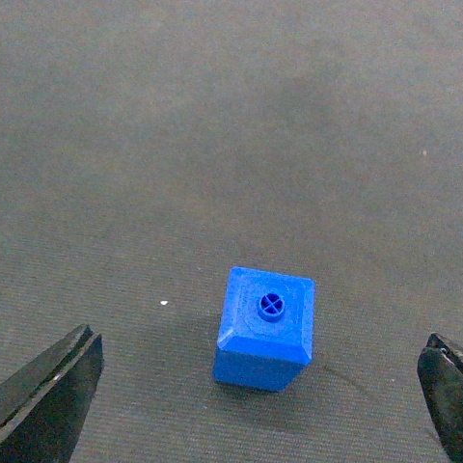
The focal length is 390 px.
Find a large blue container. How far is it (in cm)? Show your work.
Location: (264, 344)
Edges: (221, 323), (311, 338)
Size in the image = sqrt((311 - 221)**2 + (338 - 323)**2) = 91 px
Real size ~ 4.3 cm
Depth = focal length * real size / size in the image = 390 * 4.3 / 91 = 18.4 cm
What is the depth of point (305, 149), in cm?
36.2
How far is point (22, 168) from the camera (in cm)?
32.2
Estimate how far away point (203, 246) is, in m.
0.29
